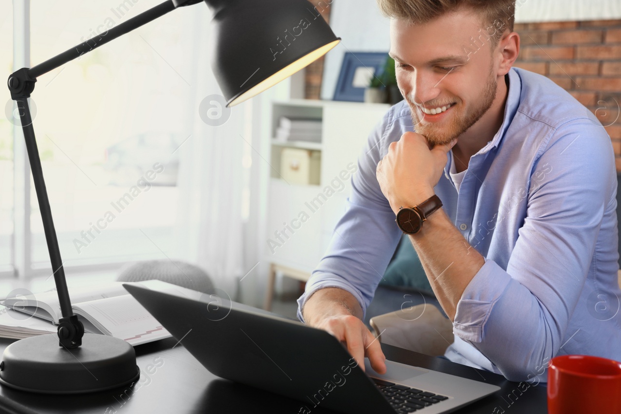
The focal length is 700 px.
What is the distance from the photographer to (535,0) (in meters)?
3.34

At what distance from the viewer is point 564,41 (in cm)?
330

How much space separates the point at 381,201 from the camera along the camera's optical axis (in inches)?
61.0

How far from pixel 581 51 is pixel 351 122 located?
1.25m

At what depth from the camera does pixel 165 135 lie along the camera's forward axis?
4.41 meters

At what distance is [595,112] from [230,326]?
2.79 meters

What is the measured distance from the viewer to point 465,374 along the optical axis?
1088 mm

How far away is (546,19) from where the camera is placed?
3.31 metres

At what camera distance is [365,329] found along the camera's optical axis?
3.58 feet

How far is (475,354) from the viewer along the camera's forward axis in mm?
1461

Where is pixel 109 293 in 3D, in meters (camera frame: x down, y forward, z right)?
(0.19, 1.52, -0.44)

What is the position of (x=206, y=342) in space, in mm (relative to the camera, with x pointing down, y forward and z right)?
(182, 939, -140)

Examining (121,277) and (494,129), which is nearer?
(494,129)

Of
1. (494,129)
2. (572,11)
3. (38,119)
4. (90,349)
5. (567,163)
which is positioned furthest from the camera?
(38,119)

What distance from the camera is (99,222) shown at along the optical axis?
4151mm

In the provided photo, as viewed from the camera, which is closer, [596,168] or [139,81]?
[596,168]

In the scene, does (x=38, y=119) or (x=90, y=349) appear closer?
(x=90, y=349)

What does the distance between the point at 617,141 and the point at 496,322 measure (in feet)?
7.68

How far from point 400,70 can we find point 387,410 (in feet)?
2.74

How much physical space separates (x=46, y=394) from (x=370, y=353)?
1.48ft

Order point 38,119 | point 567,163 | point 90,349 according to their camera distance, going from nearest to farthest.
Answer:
point 90,349 → point 567,163 → point 38,119

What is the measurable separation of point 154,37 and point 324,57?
1074 millimetres

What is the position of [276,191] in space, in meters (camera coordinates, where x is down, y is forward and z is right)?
(-0.10, 4.52, -0.22)
